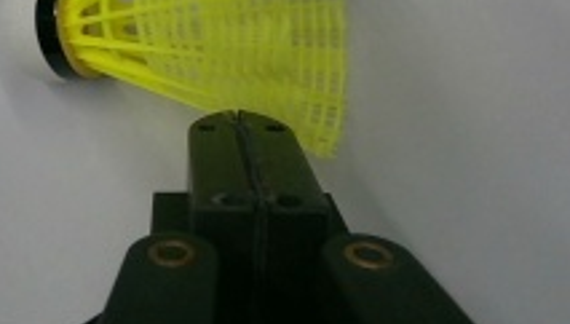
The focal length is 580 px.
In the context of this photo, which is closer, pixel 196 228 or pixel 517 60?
pixel 196 228

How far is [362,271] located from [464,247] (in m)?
0.073

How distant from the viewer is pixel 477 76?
0.491 feet

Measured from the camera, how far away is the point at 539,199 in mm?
141

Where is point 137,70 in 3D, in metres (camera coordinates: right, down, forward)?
(-0.035, -0.022, 0.136)

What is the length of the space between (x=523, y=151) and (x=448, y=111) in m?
0.018

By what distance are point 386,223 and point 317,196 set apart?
0.060m

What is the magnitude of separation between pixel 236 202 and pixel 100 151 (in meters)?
0.074

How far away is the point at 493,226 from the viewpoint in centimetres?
13.8

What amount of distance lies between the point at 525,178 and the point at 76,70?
0.108 meters

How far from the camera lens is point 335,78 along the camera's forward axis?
0.136 meters

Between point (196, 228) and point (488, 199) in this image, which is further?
point (488, 199)

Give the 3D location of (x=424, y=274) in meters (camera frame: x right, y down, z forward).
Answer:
(0.015, 0.013, 0.071)

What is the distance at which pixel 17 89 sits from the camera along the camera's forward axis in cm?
14.4

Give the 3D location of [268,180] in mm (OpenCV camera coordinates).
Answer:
(-3, 3, 83)

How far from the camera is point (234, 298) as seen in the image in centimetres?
7.8

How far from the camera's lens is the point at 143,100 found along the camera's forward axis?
5.68 inches

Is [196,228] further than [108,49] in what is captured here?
No

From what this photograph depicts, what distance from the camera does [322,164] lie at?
13.9cm

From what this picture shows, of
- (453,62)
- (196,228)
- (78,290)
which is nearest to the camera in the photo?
(196,228)

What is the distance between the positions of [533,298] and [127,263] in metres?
0.097

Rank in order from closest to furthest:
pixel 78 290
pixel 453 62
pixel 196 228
pixel 196 228
pixel 78 290
pixel 453 62

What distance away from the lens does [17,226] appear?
13.3 cm
